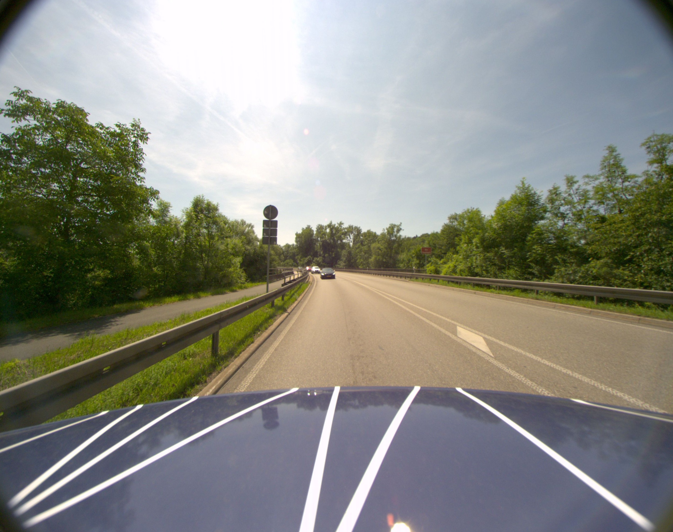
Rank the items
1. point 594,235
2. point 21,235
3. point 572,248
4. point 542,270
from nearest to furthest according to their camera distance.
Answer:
point 21,235
point 594,235
point 572,248
point 542,270

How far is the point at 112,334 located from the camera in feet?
19.6

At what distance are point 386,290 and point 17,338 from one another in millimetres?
14519

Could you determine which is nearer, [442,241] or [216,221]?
[216,221]

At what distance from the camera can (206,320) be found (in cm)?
696

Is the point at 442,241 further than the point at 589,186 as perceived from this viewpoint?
Yes

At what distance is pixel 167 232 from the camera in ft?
35.1

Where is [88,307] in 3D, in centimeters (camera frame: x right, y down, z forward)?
(-898, 141, 852)

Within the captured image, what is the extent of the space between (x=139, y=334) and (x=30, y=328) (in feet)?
10.6

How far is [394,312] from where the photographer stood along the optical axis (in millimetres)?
8532

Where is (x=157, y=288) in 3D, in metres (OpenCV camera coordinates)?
(-8.73, 0.95, 11.43)

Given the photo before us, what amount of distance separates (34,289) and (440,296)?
15512 millimetres

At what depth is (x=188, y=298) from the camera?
1090 cm

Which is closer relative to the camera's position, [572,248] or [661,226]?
[661,226]

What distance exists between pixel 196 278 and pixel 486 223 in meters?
19.2

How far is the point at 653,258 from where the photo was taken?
8055mm

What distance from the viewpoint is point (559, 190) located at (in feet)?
46.0

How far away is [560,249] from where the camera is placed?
11.1 m

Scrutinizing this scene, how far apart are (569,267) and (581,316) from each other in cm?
516

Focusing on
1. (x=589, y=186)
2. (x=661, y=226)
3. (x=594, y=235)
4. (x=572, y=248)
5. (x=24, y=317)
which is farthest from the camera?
(x=589, y=186)

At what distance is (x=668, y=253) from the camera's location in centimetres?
734

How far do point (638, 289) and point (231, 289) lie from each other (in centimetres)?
1799

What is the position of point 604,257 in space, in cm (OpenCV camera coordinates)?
(1031, -43, 913)
